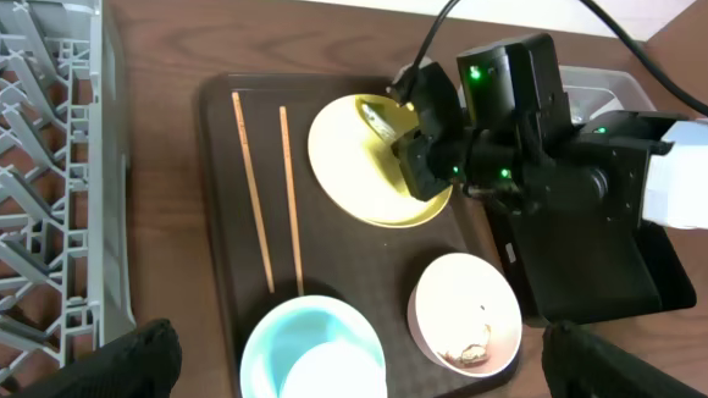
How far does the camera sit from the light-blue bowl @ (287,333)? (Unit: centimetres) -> 33.0 cm
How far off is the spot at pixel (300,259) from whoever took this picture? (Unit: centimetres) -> 40.7 cm
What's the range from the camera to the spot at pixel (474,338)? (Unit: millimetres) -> 413 mm
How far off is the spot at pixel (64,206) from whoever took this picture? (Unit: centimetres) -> 35.2 cm
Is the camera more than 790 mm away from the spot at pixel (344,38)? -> no
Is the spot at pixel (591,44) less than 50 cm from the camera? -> no
